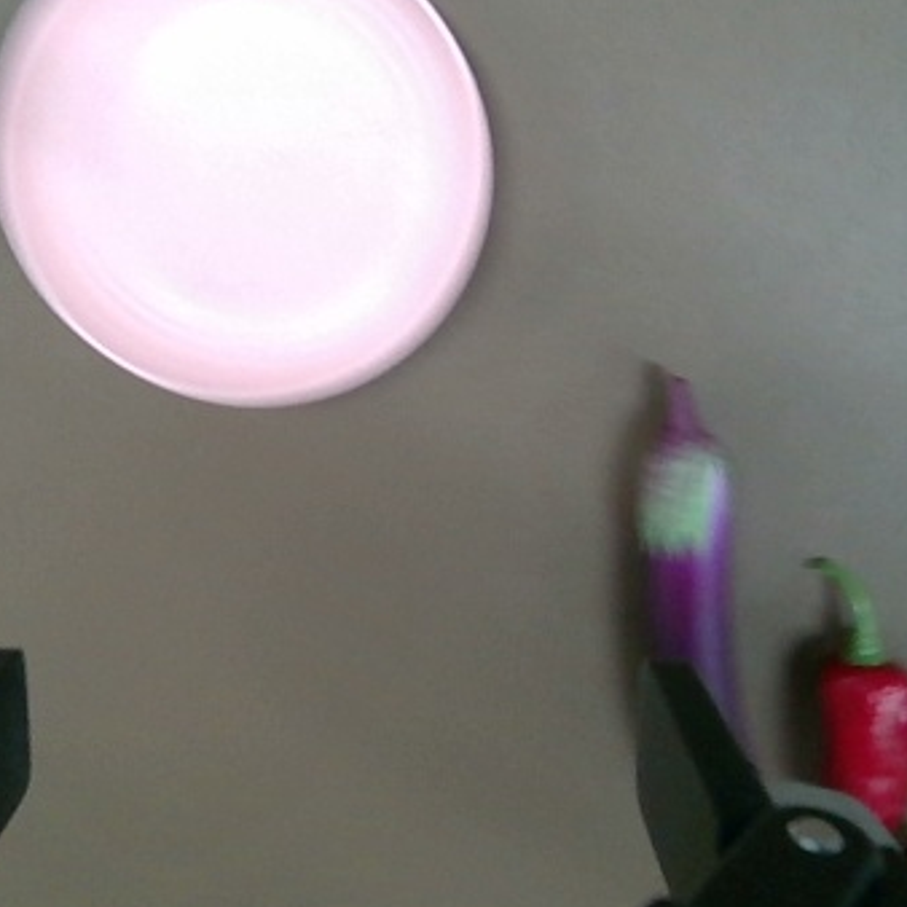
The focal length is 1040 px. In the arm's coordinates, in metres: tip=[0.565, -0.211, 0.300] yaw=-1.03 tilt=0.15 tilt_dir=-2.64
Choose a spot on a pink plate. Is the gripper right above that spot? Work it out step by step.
Pink plate: pixel (237, 148)
Spot straight below the gripper: (379, 317)
Gap right in the image ≈ -0.057 m
Gap up in the image ≈ 0.070 m
Image right, in the arm's axes = (cos(yaw), sin(yaw)) = (cos(-1.03), sin(-1.03)) = (0.515, -0.857)
Image up, in the arm's axes = (-sin(yaw), cos(yaw)) = (0.857, 0.515)
Move = gap right × image right + gap up × image up = -0.057 × (0.515, -0.857) + 0.070 × (0.857, 0.515) = (0.031, 0.085) m
New position = tip + move = (0.565, -0.211) + (0.031, 0.085) = (0.596, -0.126) m
Length of the move = √(0.031² + 0.085²) = 0.090 m
Lined up (within 0.02 m)? 0.090 ≥ 0.02, so no
